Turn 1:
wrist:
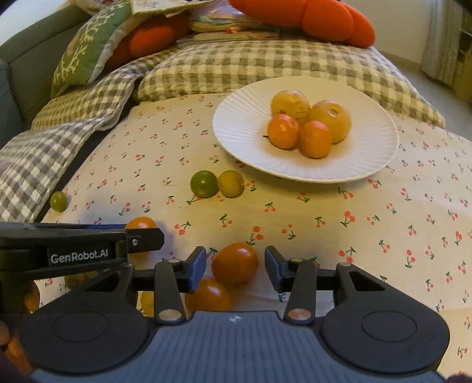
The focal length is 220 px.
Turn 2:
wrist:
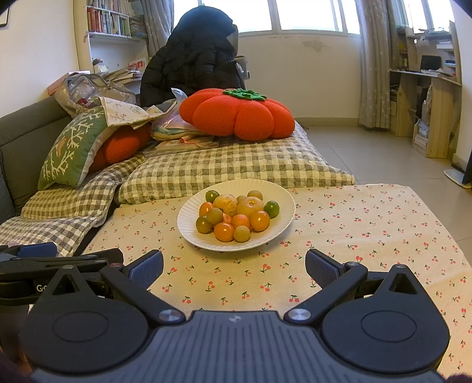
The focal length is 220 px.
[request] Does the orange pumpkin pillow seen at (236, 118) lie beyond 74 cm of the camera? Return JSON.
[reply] {"value": false}
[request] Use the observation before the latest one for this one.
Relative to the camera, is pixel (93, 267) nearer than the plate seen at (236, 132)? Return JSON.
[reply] {"value": true}
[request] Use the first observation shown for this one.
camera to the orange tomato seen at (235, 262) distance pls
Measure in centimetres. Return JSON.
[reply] {"value_cm": 15.1}
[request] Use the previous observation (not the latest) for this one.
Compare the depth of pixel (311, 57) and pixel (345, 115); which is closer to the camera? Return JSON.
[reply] {"value": "pixel (345, 115)"}
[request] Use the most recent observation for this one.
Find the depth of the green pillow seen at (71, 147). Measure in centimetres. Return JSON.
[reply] {"value_cm": 52.1}
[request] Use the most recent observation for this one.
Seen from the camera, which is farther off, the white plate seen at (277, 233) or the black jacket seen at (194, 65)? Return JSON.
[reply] {"value": "black jacket"}
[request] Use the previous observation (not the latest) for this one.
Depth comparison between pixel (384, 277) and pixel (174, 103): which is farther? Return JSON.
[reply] {"value": "pixel (174, 103)"}
